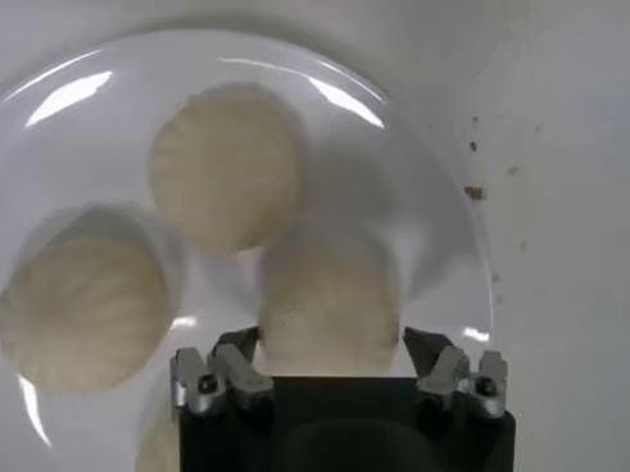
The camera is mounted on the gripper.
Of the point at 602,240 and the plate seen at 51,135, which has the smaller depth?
Weighing the point at 602,240 against the plate seen at 51,135 for camera distance, the nearer is the plate seen at 51,135.
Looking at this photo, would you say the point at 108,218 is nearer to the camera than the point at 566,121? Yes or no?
yes
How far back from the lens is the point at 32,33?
Seen from the camera, the point at 32,33 lies at a depth of 225mm.
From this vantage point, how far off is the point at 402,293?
The depth of the point at 402,293 is 250mm.
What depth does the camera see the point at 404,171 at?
The distance from the camera to the point at 404,171 is 241mm.
